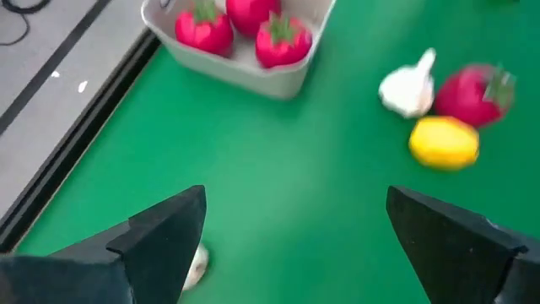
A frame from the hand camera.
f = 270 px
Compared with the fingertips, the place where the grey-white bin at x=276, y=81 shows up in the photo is higher.
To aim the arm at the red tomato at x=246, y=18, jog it 0.042 m left and 0.098 m up.
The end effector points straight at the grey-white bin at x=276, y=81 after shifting 0.006 m left and 0.028 m up.
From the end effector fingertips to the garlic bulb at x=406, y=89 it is 0.261 m.
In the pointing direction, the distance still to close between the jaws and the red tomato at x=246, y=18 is 0.264 m.
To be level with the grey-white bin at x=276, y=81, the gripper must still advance 0.218 m.
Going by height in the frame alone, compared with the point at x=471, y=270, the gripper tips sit higher.
